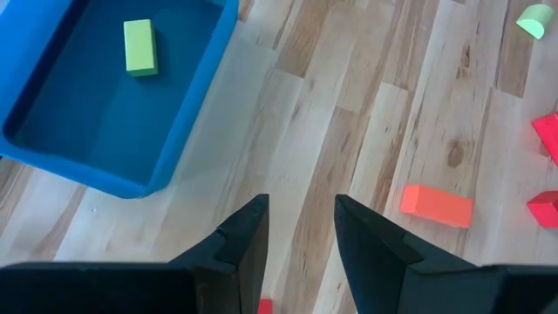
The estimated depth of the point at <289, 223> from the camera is 0.307 m.
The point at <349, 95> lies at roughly 0.335 m from the camera.
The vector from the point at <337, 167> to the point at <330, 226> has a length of 0.066 m.
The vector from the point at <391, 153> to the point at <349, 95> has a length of 0.085 m.
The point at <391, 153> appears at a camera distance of 0.326 m.
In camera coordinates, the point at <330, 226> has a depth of 0.309 m.
